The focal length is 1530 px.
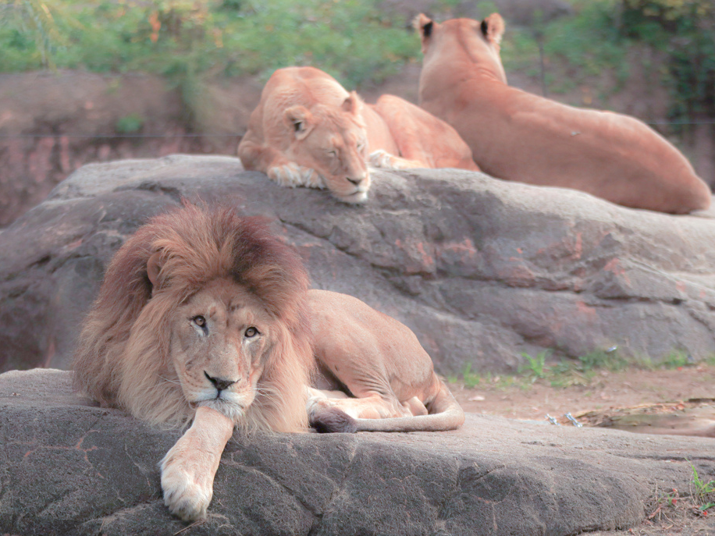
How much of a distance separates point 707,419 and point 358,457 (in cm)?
391

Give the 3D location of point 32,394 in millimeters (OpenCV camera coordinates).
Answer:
(-1377, 536, 6490)

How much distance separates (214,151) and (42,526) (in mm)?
16129

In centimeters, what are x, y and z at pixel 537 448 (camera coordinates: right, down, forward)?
(74, 74, 627)

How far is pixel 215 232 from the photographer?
574 cm

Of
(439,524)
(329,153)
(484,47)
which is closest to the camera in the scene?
(439,524)

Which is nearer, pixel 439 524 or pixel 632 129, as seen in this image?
pixel 439 524

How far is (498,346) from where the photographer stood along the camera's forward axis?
39.7 feet

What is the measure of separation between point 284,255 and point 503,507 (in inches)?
53.2

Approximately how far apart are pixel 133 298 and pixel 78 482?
115 cm

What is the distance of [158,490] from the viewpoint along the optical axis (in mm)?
4813

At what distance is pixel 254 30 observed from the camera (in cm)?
2414

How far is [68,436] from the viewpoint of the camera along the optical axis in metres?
5.15

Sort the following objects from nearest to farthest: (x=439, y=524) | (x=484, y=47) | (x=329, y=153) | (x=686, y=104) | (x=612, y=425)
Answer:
1. (x=439, y=524)
2. (x=612, y=425)
3. (x=329, y=153)
4. (x=484, y=47)
5. (x=686, y=104)

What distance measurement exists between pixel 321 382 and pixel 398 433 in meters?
0.79

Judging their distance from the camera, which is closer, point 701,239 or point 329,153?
point 329,153

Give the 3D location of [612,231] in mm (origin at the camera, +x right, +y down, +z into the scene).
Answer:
(2135, -307, 12826)

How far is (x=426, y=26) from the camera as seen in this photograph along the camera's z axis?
18.0 meters

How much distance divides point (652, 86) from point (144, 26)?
7948 mm

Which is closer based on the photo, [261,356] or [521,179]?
[261,356]

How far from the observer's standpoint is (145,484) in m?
4.84

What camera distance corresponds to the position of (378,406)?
6.79 m

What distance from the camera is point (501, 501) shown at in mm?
5179
